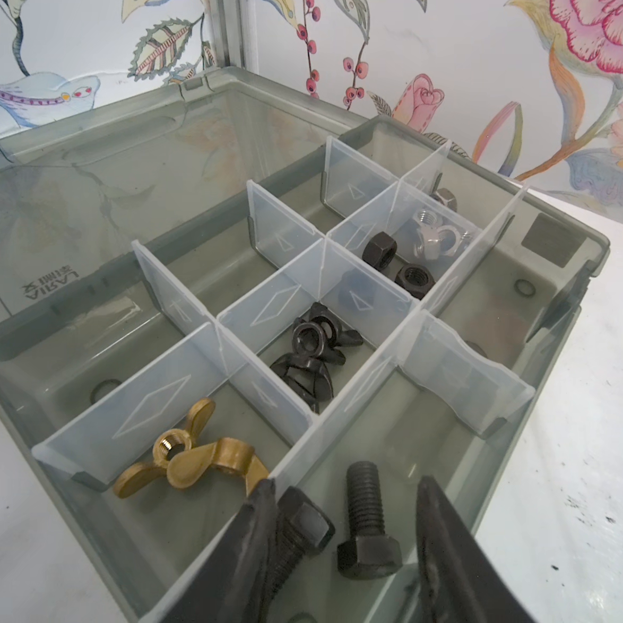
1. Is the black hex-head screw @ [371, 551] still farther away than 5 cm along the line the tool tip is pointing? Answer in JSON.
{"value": false}
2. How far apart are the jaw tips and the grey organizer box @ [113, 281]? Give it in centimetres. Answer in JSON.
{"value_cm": 15.8}
